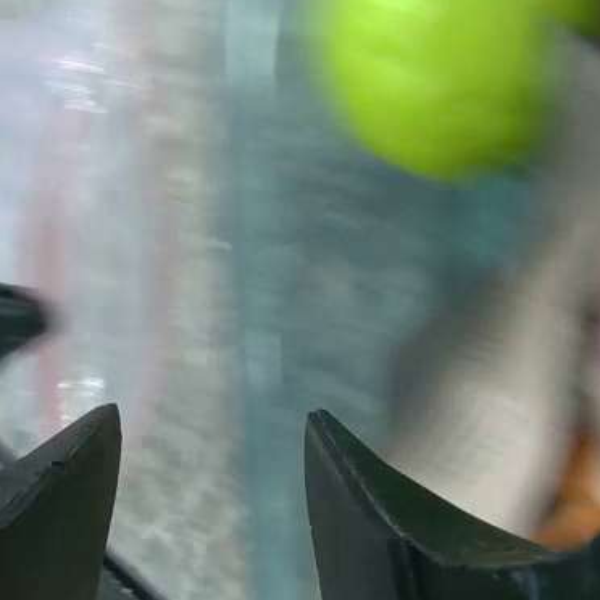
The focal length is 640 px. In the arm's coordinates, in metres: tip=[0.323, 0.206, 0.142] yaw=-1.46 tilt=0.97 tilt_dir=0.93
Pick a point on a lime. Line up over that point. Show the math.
Lime: at (437, 55)
Spot straight below the gripper: (407, 350)
Offset right in the image: about 0.020 m
Offset up in the image: about 0.082 m
Image right, in the arm's axes = (cos(yaw), sin(yaw)) = (cos(-1.46), sin(-1.46)) = (0.111, -0.994)
Image up, in the arm's axes = (-sin(yaw), cos(yaw)) = (0.994, 0.111)
Move = offset right * image right + offset up * image up = 0.020 * (0.111, -0.994) + 0.082 * (0.994, 0.111) = (0.084, -0.011) m
New position = tip + move = (0.323, 0.206) + (0.084, -0.011) = (0.407, 0.195) m
Length of the move = sqrt(0.084^2 + (-0.011)^2) = 0.085 m
Lined up before the move (within 0.02 m)? 0.085 >= 0.02, so no
